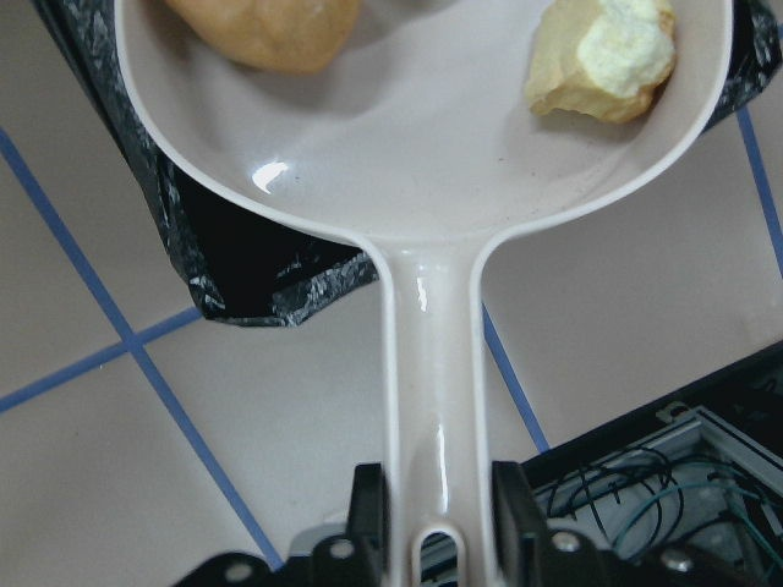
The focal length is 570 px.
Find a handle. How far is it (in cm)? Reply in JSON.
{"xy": [436, 459], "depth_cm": 15.4}
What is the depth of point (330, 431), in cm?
45.9
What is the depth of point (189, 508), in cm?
46.6
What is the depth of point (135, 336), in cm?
42.0
